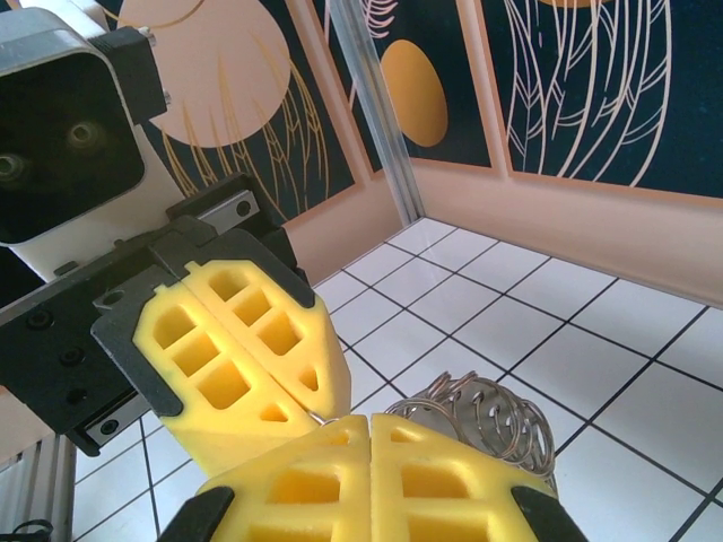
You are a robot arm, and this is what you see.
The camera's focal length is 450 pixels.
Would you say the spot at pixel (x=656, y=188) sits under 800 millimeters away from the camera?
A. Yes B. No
A
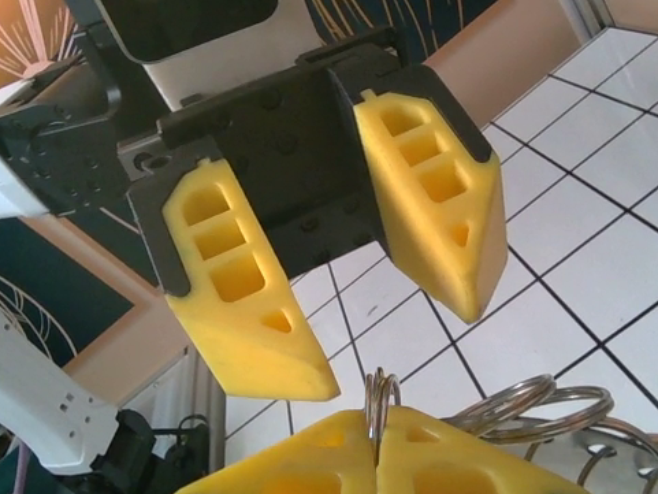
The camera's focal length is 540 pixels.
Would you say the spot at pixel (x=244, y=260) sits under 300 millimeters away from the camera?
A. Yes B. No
A
